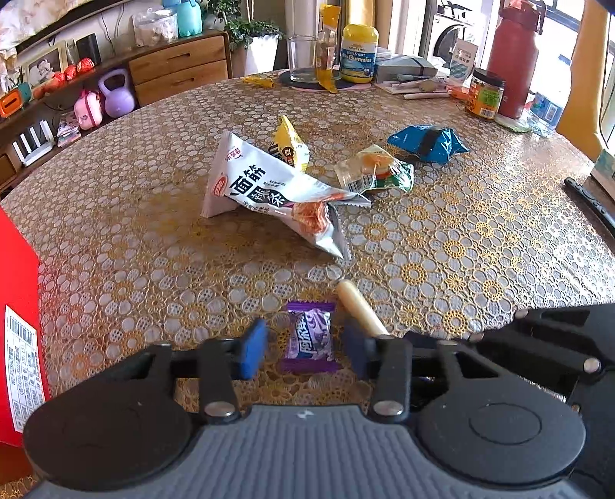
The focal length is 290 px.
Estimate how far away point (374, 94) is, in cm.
41.3
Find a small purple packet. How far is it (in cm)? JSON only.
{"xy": [310, 342], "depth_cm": 15.4}
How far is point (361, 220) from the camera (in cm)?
22.8
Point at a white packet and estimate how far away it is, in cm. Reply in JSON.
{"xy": [246, 175], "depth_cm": 20.7}
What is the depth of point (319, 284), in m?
0.19
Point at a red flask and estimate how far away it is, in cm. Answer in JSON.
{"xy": [513, 59], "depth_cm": 33.6}
